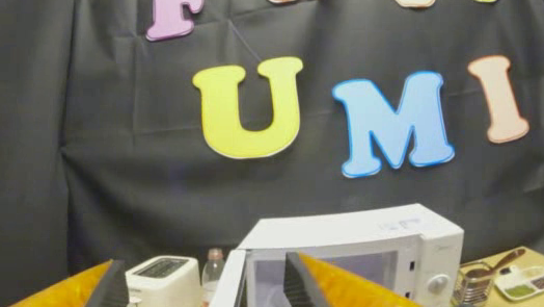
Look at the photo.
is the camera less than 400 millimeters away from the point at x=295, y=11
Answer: no
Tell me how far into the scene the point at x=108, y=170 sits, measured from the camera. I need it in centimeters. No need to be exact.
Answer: Around 97 centimeters.
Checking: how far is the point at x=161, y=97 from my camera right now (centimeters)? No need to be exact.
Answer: The point at x=161, y=97 sits about 102 centimeters away.
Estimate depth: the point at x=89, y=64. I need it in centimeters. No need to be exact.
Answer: About 103 centimeters.
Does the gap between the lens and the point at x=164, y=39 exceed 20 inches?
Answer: yes
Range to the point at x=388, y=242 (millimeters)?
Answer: Estimated at 586 millimeters.
